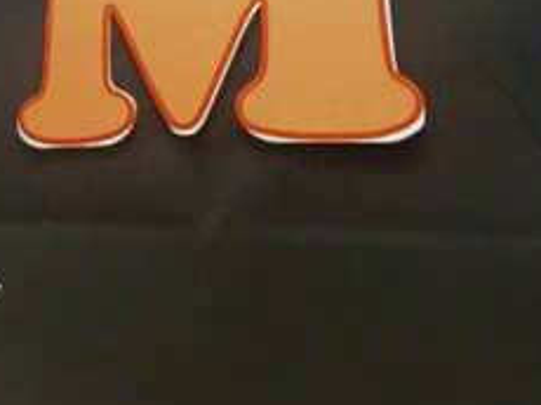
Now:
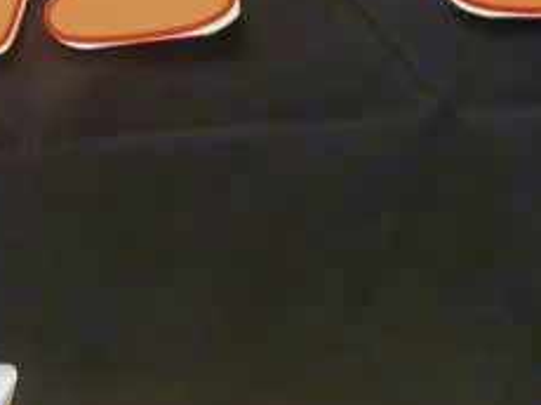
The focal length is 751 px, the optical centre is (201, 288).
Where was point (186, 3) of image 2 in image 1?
[375, 109]
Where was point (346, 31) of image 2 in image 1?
[522, 150]
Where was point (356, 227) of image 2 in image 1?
[506, 338]
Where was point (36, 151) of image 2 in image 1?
[213, 231]
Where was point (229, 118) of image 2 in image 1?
[401, 223]
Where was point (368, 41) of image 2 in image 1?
out of view
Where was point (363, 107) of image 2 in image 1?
[528, 225]
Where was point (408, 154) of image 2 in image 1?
out of view
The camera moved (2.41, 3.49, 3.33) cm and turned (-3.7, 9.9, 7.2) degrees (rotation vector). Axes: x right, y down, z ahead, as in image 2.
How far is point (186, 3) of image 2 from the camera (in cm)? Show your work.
In image 1: (375, 109)
Lens distortion: too large to triangulate
Depth: about 50.9 cm
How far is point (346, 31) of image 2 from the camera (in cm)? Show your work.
In image 1: (522, 150)
Lens distortion: too large to triangulate
Depth: about 49.8 cm
